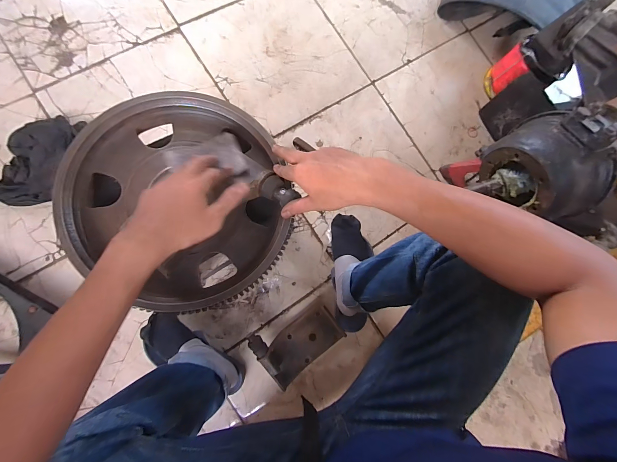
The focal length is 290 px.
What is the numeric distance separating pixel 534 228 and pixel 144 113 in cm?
50.8

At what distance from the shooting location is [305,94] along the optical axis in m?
0.82

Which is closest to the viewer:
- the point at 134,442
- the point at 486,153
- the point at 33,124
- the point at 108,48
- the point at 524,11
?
the point at 134,442

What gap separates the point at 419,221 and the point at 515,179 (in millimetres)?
352

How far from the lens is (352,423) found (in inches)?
16.72

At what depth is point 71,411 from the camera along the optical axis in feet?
0.76

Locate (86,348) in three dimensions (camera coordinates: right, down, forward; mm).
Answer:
(-181, 96, 233)

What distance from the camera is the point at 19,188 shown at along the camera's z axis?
651 mm

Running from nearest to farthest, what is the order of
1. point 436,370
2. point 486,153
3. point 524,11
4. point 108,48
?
1. point 436,370
2. point 486,153
3. point 108,48
4. point 524,11

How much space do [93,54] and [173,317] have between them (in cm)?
72.1

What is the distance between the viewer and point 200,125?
43.5 cm

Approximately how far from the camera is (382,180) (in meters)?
0.29

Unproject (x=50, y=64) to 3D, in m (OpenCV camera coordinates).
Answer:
(-0.664, -0.431, 0.736)

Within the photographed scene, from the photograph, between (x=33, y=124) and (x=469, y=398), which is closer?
(x=469, y=398)

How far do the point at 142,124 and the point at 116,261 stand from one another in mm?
260

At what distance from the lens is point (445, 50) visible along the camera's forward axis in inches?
36.47

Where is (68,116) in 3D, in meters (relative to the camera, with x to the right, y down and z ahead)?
(-0.601, -0.286, 0.713)

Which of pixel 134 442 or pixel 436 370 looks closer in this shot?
pixel 134 442

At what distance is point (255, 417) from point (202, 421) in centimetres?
25.1

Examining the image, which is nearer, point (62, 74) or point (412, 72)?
point (62, 74)

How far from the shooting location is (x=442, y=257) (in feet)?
1.24

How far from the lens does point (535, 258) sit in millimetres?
264

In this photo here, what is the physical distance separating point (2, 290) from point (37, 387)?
61.1cm
